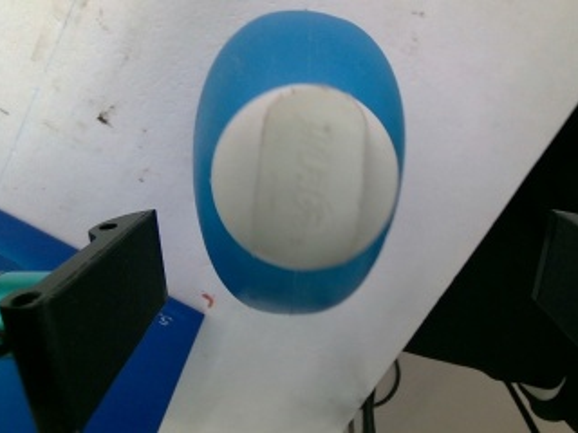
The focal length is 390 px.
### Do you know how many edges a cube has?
Yes, twelve edges.

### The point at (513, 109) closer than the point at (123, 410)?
No

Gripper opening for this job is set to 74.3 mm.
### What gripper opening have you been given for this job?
74.3 mm

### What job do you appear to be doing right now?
I seem to be lining up my open gripper over an object on the table, probably to pick it up.

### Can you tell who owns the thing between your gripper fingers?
No, the photo can't show that.

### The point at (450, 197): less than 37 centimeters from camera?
Yes

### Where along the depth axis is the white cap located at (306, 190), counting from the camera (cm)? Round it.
I'd estimate 7 centimeters.

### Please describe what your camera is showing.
A rounded blue item with a white round top sits on a scuffed white surface between two black gripper fingers, with a flat blue area at the lower left and dark material and cables at the right.

